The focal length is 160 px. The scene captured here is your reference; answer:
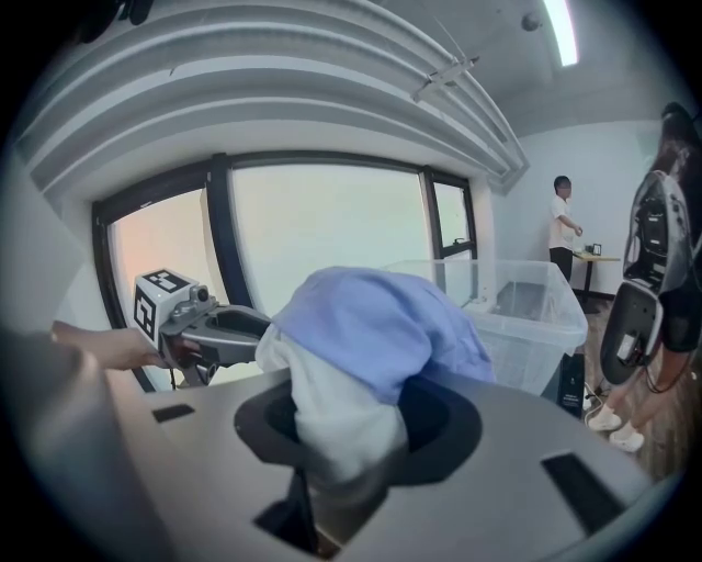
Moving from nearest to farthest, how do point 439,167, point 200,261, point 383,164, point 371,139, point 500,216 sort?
point 200,261
point 371,139
point 383,164
point 439,167
point 500,216

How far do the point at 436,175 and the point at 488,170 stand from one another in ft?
3.540

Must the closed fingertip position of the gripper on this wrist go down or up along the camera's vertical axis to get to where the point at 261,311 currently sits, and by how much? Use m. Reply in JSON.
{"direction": "down", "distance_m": 0.131}

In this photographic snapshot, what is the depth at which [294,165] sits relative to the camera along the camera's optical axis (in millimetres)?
905

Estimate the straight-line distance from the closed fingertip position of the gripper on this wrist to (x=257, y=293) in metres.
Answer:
0.956

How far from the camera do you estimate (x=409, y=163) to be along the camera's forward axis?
128.5 centimetres

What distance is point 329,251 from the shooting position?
108.0cm

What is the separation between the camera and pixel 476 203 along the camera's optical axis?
1.763m

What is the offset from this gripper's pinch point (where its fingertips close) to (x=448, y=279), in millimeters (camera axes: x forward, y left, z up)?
(531, -398, 57)

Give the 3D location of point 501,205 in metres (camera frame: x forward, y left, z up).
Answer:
(1.940, -2.295, 1.160)

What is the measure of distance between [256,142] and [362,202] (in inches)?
31.22

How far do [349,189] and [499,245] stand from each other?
7.315ft

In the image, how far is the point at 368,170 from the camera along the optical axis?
3.806 ft

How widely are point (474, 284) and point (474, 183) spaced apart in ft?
6.665

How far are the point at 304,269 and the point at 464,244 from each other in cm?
193.9

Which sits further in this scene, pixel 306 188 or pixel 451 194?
pixel 451 194

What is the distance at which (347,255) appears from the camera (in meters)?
1.143

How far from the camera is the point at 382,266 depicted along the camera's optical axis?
51.19 inches

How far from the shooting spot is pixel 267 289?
35.90 inches

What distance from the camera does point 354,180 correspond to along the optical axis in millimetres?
1116

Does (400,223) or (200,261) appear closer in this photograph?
(200,261)

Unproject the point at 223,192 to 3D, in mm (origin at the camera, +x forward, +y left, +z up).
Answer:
(676, 689, 461)

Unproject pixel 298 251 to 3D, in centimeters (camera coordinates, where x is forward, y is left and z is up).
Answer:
(98.4, 34.2, 17.5)

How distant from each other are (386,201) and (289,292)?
1.022m

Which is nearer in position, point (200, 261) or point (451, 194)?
point (200, 261)

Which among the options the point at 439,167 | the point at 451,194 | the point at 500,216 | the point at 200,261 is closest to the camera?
the point at 200,261

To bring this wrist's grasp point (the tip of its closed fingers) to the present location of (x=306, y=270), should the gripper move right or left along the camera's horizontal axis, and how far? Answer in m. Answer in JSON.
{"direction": "left", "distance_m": 0.293}
